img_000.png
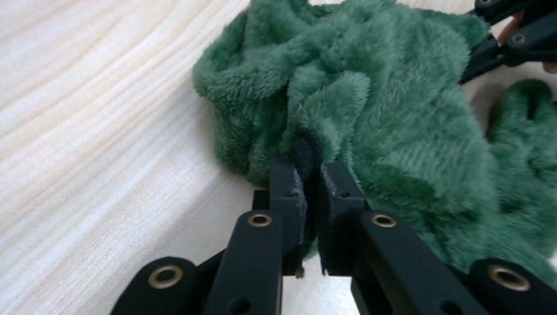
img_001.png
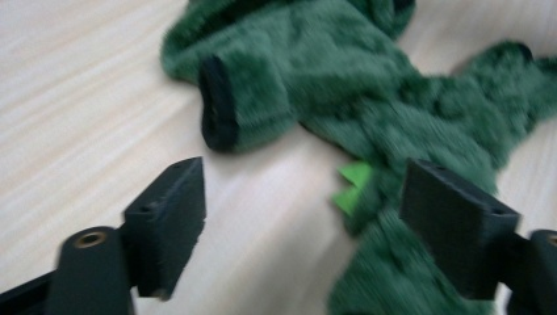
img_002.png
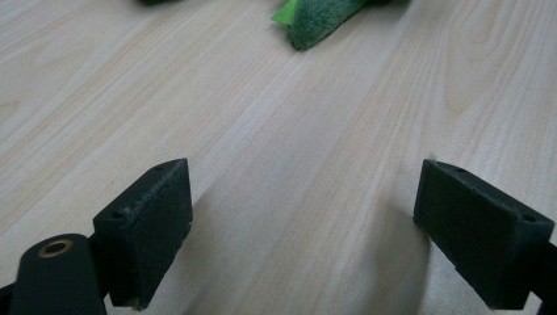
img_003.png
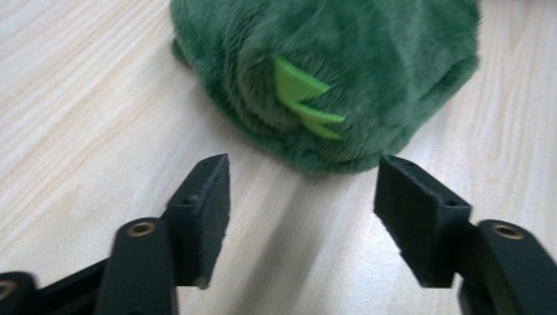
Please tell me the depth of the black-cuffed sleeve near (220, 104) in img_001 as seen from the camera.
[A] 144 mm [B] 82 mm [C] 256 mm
A
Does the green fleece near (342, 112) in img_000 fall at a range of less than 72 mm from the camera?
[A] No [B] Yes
A
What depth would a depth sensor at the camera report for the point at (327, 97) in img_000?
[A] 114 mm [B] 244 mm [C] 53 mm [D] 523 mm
A
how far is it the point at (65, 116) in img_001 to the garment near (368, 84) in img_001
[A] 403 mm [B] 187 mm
B
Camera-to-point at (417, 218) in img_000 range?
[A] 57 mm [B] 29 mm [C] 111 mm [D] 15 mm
C
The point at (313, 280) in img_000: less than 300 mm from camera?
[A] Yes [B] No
A
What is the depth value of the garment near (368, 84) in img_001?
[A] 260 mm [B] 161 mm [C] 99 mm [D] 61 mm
B
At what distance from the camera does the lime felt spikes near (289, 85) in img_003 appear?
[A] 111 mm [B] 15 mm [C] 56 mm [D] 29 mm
A
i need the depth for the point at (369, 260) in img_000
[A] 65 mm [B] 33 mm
A
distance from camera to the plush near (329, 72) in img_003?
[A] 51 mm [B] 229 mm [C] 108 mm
C
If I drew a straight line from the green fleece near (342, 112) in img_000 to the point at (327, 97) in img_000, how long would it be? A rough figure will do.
8 mm
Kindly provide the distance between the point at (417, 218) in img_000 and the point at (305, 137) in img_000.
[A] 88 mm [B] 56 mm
B
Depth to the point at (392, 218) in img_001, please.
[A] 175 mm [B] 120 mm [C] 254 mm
B
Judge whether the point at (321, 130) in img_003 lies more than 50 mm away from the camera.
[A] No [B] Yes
B
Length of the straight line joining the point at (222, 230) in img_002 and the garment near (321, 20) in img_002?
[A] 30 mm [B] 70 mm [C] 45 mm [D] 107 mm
D
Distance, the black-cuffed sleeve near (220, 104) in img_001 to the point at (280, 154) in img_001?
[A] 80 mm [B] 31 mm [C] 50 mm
C
